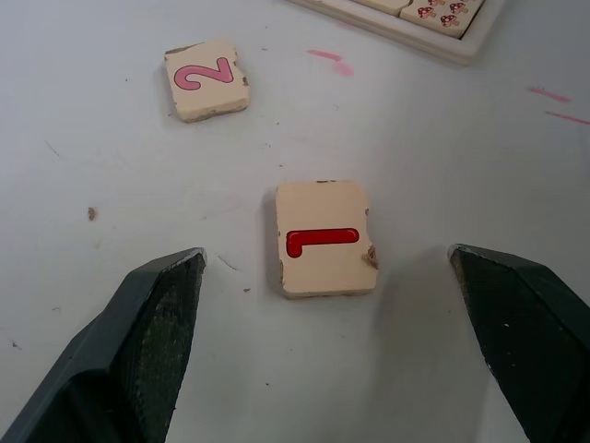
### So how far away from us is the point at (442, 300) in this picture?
around 103 millimetres

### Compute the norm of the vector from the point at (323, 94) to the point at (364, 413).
around 108 millimetres

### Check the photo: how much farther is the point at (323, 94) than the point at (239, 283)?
around 35 millimetres

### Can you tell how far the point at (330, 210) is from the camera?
around 111 millimetres

